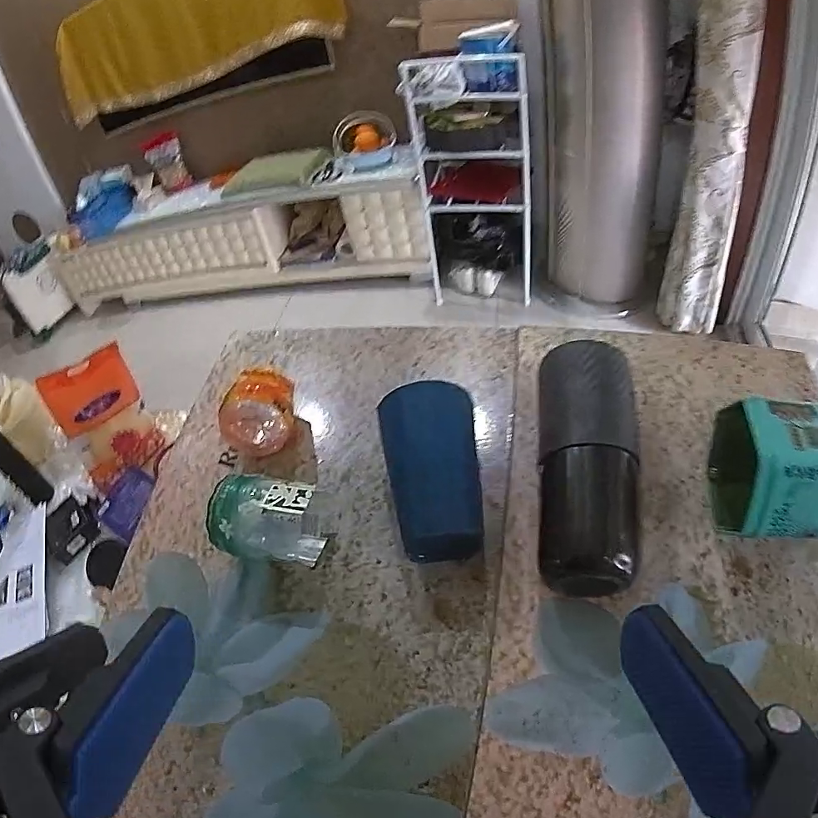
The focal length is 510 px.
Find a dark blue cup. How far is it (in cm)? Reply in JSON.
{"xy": [431, 473], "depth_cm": 34.8}
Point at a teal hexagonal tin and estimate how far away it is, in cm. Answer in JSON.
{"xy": [785, 468], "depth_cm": 26.2}
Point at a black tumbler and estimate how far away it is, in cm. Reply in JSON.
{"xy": [589, 481], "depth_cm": 31.7}
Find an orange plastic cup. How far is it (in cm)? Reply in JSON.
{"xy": [256, 416], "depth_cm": 42.9}
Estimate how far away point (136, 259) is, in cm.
189.5
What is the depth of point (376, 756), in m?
0.304
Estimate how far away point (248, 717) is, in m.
0.331
